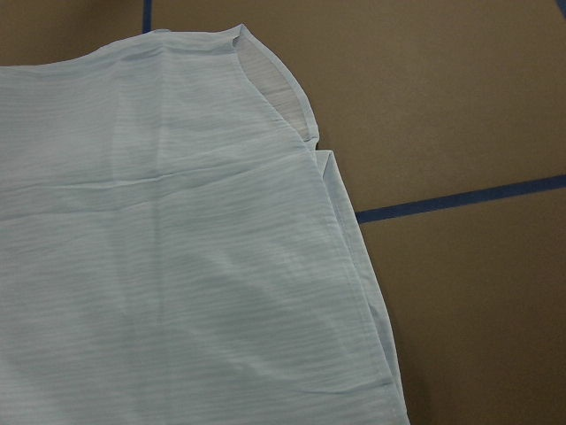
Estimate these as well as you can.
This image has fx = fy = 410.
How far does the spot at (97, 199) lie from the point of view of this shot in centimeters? approximately 37.5 centimetres
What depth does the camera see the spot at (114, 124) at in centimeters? approximately 40.6 centimetres
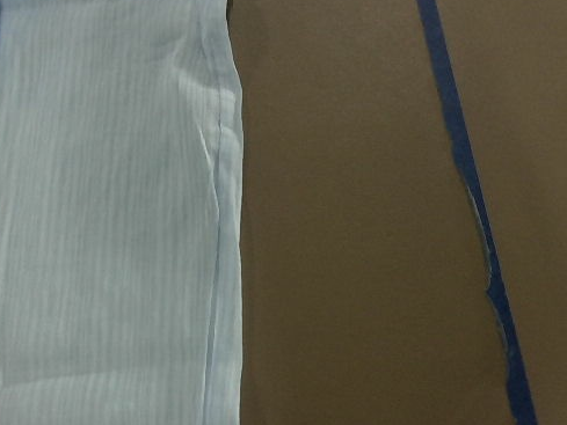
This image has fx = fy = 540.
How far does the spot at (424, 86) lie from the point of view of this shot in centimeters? approximately 28.0 centimetres
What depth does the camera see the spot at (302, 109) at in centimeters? approximately 28.6 centimetres
